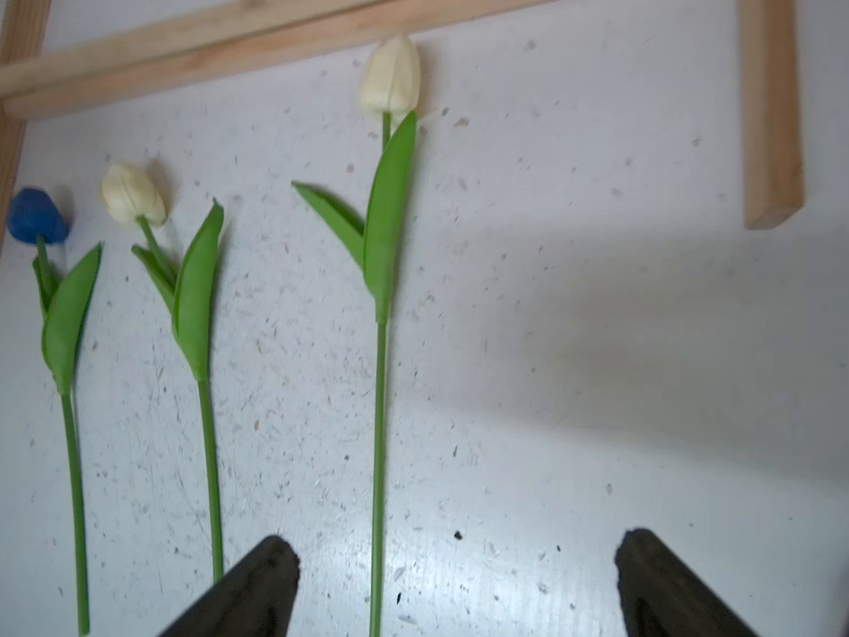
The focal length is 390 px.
Question: If the blue flower located at 35,219 were pushed farther away from the gripper in the camera view, which side of the gripper would it end up on, right or left?
Answer: Left.

Question: Would the test x > width / 2 evaluate to true for the blue flower located at 35,219?
Answer: No.

